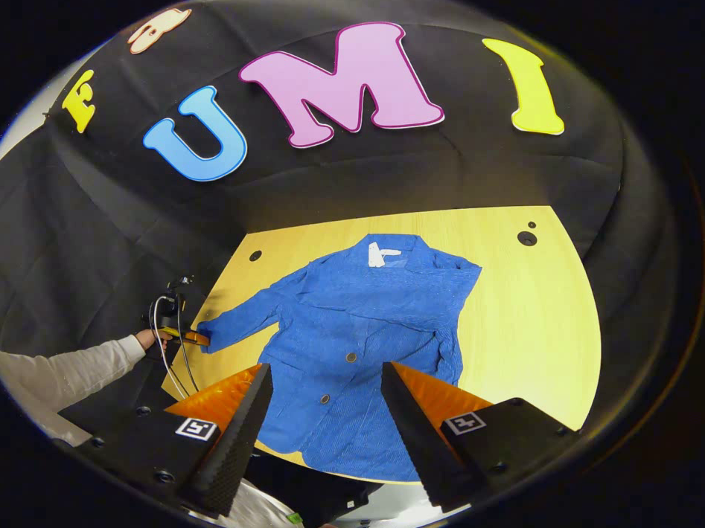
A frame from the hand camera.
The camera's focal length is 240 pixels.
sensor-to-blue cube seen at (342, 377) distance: not in frame
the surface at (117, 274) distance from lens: 26.7 inches
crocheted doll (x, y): not in this picture
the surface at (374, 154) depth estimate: 19.9 inches
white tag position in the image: (381, 253)
